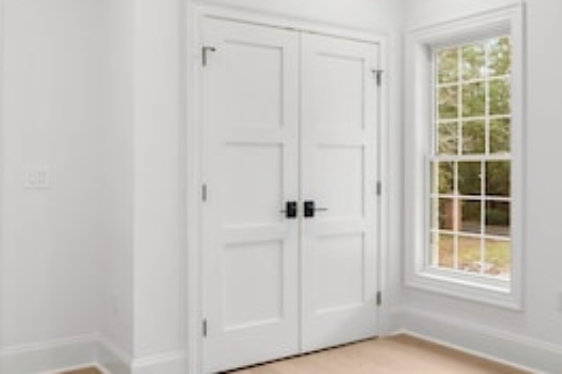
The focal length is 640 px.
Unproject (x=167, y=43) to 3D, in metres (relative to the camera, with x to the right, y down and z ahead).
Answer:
(-0.60, -0.81, 3.87)

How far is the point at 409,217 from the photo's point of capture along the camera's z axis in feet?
15.1

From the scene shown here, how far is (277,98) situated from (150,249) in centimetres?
120

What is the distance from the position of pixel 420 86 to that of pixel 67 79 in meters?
2.27

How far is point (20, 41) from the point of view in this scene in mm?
4169

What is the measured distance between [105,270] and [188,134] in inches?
42.4

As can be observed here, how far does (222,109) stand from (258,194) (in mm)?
568

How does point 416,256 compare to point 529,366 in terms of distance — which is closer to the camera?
point 529,366

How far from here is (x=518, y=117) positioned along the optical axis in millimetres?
3681

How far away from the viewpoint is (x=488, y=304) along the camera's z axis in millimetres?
3909

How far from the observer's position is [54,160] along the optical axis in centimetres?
426

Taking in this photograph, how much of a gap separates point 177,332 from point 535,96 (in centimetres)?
249

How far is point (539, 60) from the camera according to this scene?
3554mm

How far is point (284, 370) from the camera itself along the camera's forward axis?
13.1ft

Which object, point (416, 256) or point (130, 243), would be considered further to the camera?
point (416, 256)

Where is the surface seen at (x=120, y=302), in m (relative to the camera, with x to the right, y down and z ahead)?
(-0.88, 0.67, 4.04)

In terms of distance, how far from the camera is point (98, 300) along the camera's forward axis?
4374 millimetres

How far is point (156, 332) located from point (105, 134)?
128 centimetres

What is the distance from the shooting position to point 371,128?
456cm

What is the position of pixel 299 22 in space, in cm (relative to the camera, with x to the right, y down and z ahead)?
(14, -107, 425)

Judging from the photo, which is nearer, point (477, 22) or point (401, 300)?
point (477, 22)
